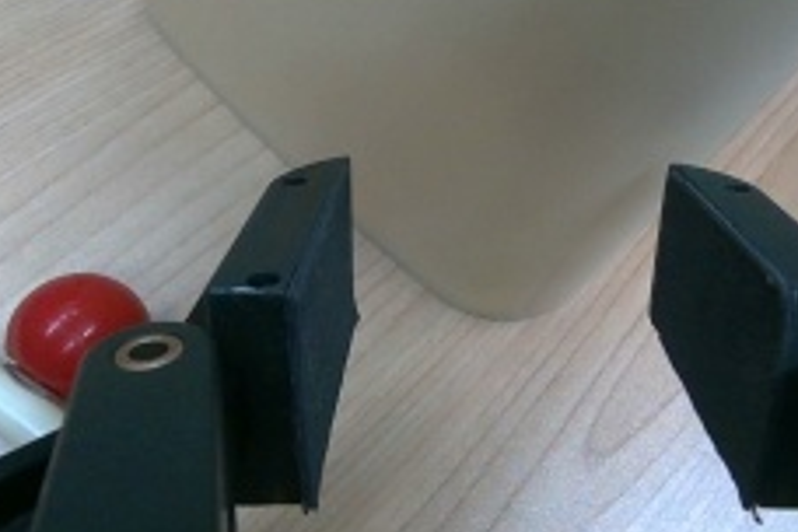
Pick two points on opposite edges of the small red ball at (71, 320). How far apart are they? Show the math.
Real span ≈ 2.3 cm
Endpoints: (16, 373), (115, 279)
Span in pixels = √((115 - 16)² + (373 - 279)²) = 137 px
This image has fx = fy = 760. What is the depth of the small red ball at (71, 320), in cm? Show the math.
Depth = focal length × real span / span in pixels = 760 × 2.3 / 137 = 12.8 cm
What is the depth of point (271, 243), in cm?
8.2
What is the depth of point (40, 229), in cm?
16.4
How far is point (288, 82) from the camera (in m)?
0.149
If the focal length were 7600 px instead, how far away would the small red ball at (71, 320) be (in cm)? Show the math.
Depth = focal length × real span / span in pixels = 7600 × 2.3 / 137 = 127.6 cm
